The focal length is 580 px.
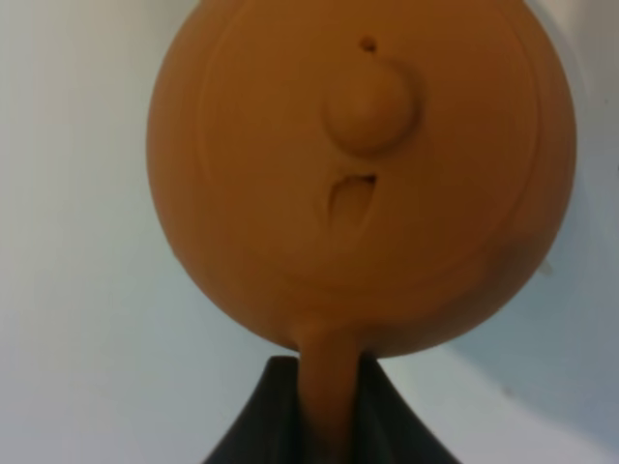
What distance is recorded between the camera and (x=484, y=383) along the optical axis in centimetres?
20.5

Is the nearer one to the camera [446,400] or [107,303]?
[446,400]

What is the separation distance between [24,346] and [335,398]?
0.237m

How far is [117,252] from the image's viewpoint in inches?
10.91

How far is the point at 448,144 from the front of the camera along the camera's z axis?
102mm

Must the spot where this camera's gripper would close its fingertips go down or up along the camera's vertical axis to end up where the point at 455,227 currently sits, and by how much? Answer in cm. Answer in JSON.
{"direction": "up", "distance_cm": 3.2}

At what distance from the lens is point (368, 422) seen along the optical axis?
9.6 cm

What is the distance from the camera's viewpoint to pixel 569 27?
0.482 feet

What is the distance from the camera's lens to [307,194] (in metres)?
0.100

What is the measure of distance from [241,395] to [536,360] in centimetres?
15.6

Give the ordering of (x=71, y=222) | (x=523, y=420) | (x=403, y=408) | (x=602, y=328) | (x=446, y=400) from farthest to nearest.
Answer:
(x=71, y=222), (x=446, y=400), (x=523, y=420), (x=602, y=328), (x=403, y=408)

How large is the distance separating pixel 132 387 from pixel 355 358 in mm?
214

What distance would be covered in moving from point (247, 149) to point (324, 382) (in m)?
0.041

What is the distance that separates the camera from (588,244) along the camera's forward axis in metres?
0.158

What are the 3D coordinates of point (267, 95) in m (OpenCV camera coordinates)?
(-0.008, -0.024, 0.101)

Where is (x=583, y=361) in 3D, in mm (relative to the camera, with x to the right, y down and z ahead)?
(77, 36, 170)

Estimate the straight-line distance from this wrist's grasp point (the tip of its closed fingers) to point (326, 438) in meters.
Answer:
0.026

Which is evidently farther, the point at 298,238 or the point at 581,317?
the point at 581,317

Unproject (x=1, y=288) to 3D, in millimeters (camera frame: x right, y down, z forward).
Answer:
(-147, 25, 279)

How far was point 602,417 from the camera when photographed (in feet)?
0.560

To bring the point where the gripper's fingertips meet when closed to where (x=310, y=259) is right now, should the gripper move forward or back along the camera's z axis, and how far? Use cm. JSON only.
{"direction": "back", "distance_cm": 2.5}

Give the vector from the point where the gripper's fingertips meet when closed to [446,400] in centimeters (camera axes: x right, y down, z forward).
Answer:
(4.7, 3.3, 10.1)

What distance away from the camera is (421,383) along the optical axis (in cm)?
23.5

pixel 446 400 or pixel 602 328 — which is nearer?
pixel 602 328

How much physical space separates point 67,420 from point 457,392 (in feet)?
0.628

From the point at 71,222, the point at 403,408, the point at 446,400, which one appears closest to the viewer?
the point at 403,408

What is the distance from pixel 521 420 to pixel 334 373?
124 mm
